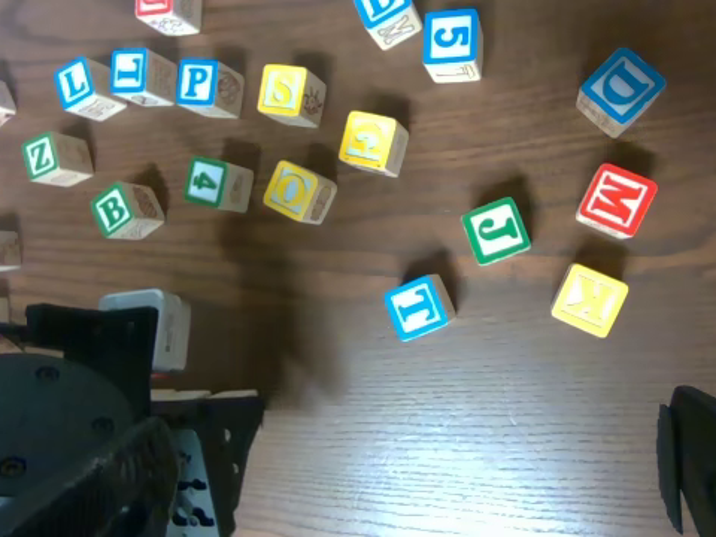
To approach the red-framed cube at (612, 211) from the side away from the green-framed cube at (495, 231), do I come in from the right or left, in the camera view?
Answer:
right
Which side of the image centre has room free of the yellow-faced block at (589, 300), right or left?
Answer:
left
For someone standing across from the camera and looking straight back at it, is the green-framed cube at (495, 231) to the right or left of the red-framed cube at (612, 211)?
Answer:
right
